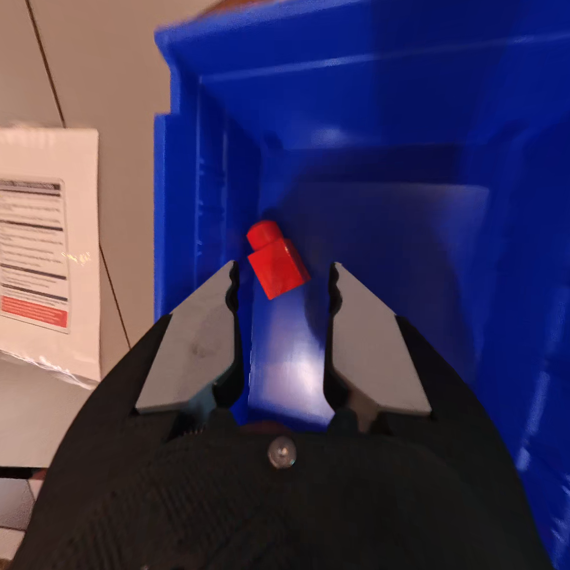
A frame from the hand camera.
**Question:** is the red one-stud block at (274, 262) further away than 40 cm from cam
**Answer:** no

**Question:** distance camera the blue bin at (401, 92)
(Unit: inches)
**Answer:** 5.1 in

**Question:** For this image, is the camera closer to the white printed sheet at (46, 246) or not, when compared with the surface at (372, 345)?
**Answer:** no

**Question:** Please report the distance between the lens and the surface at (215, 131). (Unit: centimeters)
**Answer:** 14.9 cm

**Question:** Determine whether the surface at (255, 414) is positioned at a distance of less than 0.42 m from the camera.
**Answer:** yes

